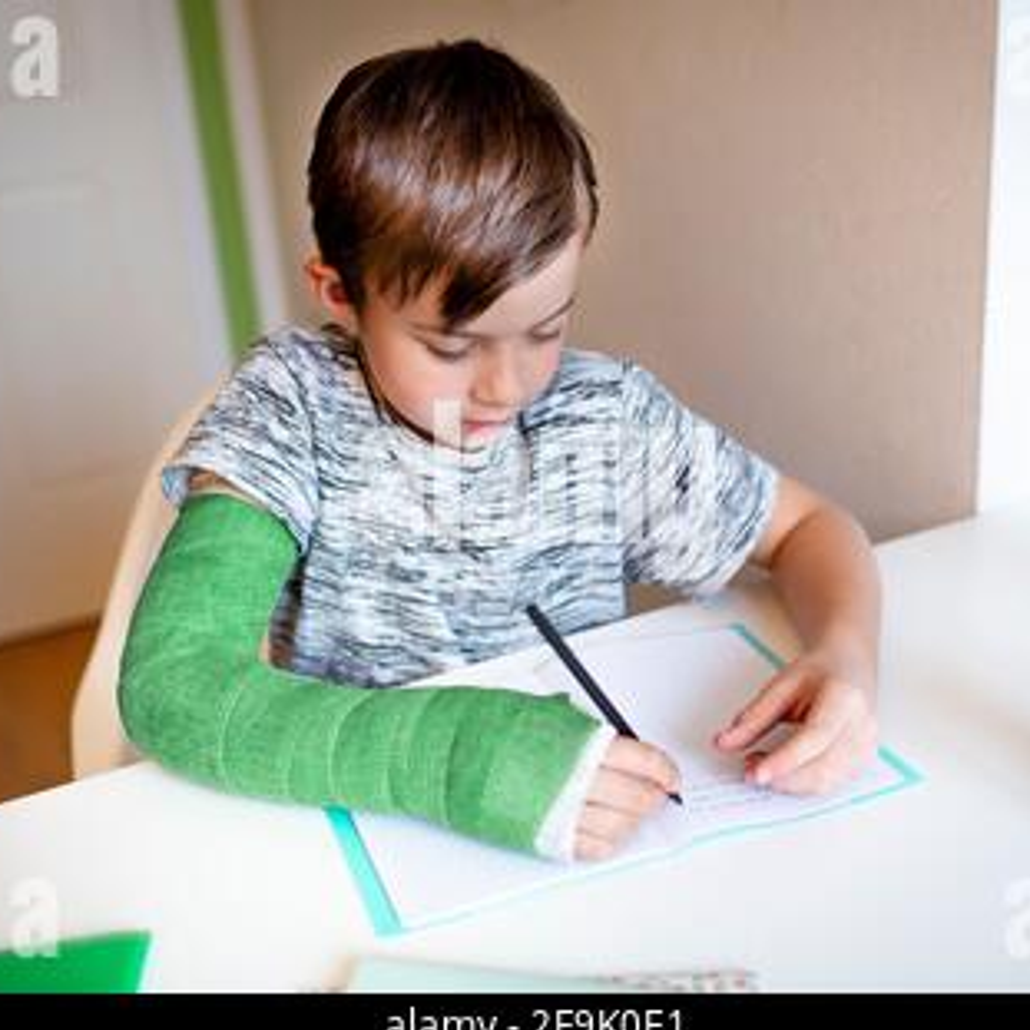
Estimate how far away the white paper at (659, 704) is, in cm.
68.9
